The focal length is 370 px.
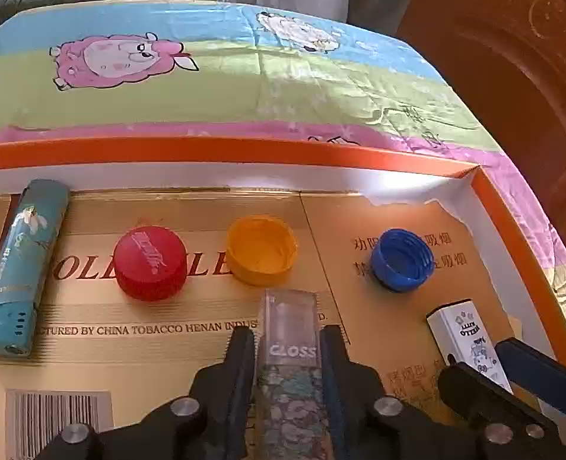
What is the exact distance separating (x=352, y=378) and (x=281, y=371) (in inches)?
1.01

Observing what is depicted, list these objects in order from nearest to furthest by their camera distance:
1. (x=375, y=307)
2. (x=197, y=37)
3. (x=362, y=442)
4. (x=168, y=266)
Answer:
(x=362, y=442) < (x=168, y=266) < (x=375, y=307) < (x=197, y=37)

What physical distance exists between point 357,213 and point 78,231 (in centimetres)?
13.9

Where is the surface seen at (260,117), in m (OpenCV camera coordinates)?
(-0.015, -0.074, 0.231)

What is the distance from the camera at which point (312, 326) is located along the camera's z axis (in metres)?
0.118

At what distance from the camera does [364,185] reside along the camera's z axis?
7.71 inches

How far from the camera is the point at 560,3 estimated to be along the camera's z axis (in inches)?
15.21

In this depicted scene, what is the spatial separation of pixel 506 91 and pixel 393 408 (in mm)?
675

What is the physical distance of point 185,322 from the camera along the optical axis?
0.428ft

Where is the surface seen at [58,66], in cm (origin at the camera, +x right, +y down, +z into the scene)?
(-17.9, -13.1, 22.9)

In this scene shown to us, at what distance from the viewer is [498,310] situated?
6.64 inches

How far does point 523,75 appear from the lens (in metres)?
0.500

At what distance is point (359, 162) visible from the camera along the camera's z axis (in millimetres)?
183

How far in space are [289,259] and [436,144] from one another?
197 mm

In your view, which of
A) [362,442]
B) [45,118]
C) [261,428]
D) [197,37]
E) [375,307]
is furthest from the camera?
[197,37]

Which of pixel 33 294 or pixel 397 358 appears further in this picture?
pixel 397 358

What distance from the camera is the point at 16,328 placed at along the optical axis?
0.321ft

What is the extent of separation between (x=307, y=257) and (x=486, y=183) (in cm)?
12.5

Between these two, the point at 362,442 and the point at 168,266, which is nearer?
the point at 362,442

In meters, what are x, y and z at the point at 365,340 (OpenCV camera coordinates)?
(0.034, 0.045, 0.142)

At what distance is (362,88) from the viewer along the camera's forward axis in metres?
0.304

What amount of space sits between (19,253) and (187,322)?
74mm
